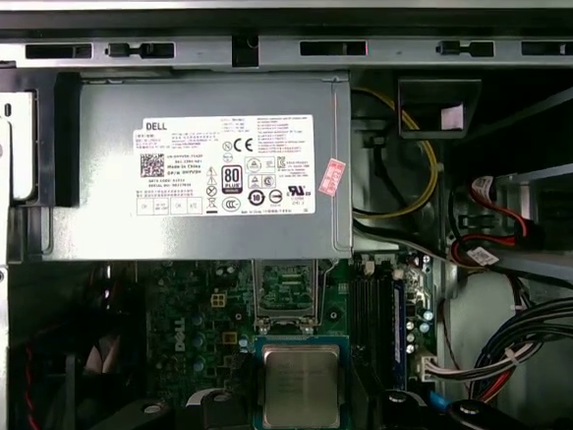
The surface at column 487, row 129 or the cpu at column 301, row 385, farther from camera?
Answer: The surface at column 487, row 129.
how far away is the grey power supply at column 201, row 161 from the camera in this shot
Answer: 16.6 centimeters.
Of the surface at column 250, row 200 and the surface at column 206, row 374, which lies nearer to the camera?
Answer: The surface at column 250, row 200.
